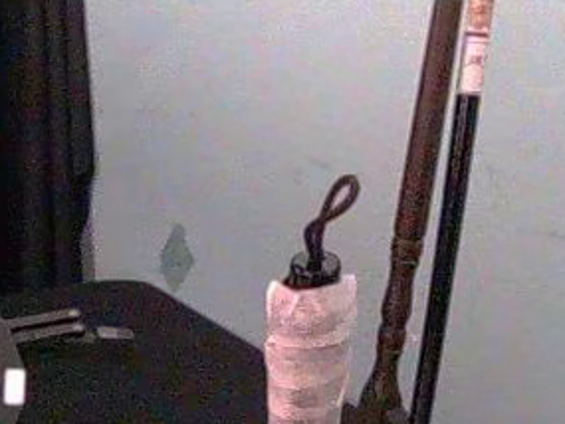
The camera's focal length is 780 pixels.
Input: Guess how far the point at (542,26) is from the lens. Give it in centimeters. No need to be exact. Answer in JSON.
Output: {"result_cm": 46}
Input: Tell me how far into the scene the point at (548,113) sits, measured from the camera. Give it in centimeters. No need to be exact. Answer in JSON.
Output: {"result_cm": 46}
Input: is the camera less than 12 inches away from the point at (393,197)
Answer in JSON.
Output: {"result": false}
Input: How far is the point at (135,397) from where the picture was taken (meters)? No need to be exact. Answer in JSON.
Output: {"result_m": 0.60}
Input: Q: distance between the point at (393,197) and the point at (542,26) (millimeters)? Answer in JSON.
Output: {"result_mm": 158}
